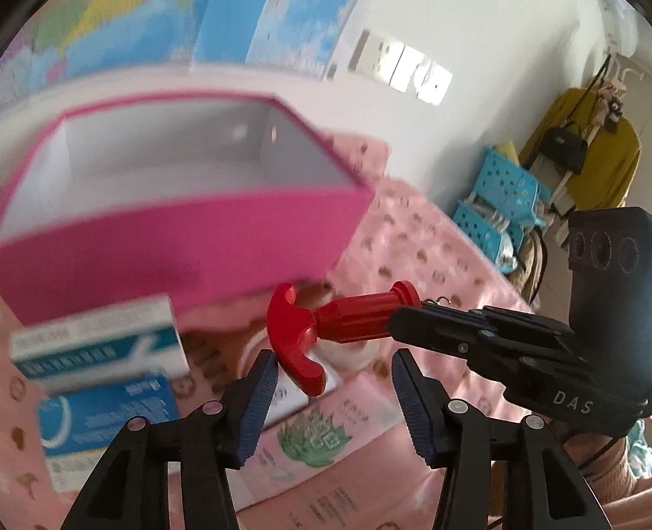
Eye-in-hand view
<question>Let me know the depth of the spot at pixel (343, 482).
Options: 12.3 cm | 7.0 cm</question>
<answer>12.3 cm</answer>
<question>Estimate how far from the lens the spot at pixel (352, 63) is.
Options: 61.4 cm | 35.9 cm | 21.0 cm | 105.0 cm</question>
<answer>35.9 cm</answer>
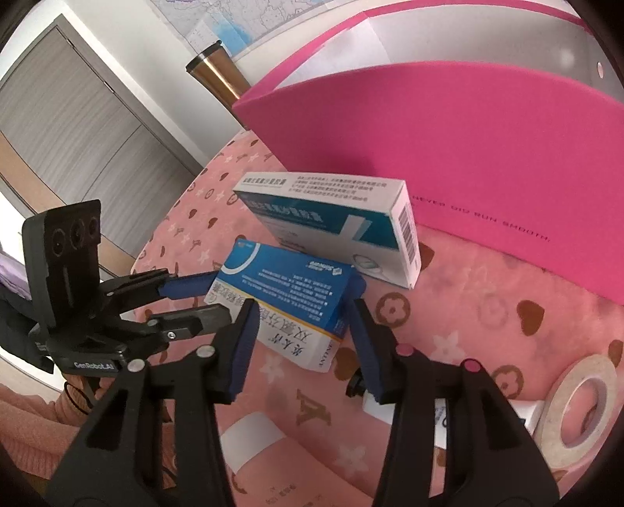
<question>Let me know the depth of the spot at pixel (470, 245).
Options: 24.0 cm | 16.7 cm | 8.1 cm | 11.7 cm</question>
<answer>11.7 cm</answer>
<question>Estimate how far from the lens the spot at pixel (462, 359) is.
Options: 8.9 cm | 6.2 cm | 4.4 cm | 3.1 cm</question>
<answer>8.9 cm</answer>
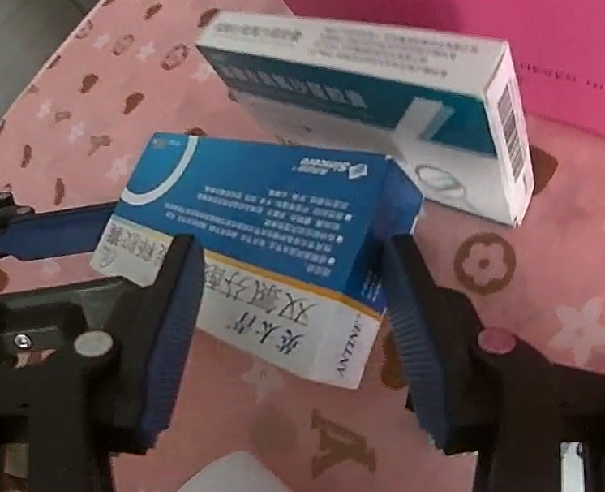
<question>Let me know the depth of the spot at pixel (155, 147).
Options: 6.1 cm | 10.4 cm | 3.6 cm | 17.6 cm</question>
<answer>17.6 cm</answer>
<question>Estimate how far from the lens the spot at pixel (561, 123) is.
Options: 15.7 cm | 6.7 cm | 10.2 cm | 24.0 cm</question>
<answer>15.7 cm</answer>
